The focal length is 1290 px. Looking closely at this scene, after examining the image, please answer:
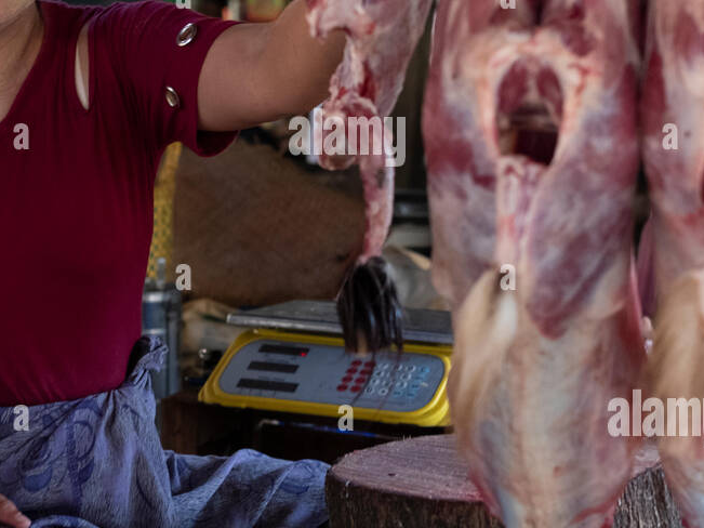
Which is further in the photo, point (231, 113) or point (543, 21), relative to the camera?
point (231, 113)

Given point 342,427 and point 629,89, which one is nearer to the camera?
point 629,89

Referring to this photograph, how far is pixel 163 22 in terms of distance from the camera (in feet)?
7.18

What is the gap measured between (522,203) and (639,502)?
3.14 ft

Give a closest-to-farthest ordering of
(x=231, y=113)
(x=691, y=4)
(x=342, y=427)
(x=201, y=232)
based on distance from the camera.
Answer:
(x=691, y=4)
(x=231, y=113)
(x=342, y=427)
(x=201, y=232)

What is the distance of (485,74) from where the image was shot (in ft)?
4.30

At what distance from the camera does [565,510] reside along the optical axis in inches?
56.2

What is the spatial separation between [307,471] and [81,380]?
61 cm

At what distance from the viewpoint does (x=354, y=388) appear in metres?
3.59

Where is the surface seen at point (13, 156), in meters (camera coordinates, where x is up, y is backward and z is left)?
(0.18, -2.17, 0.57)

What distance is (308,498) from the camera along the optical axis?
8.46 feet

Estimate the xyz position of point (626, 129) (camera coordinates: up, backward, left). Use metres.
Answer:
(0.14, -1.30, -0.28)

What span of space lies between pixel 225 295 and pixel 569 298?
12.0 feet

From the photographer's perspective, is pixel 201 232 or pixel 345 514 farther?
pixel 201 232

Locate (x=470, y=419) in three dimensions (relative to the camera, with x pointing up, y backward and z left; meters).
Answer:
(-0.17, -1.40, -0.13)

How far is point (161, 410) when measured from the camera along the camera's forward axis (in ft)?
13.1

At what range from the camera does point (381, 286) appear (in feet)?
9.75

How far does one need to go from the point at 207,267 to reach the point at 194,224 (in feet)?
0.64

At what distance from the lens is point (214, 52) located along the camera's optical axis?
2096 millimetres

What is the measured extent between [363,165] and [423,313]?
2.51m

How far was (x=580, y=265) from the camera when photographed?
4.32 ft

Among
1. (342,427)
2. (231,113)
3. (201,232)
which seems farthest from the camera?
(201,232)

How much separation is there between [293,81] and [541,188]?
740mm
